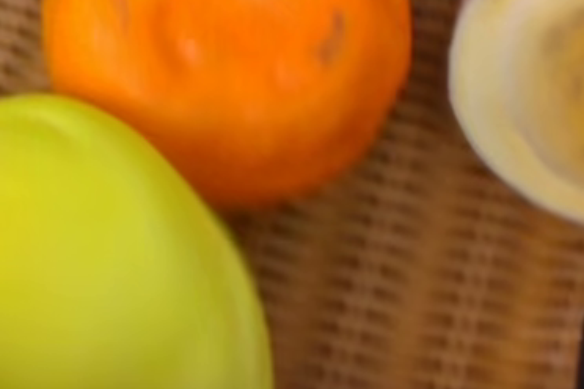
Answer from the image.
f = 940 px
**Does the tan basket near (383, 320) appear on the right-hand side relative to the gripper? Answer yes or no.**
Yes.

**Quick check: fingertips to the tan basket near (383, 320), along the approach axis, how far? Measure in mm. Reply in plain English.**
92mm or so.

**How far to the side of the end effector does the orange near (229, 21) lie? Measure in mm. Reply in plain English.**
3mm right, approximately.

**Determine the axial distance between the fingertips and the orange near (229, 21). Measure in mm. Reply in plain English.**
Roughly 72mm.

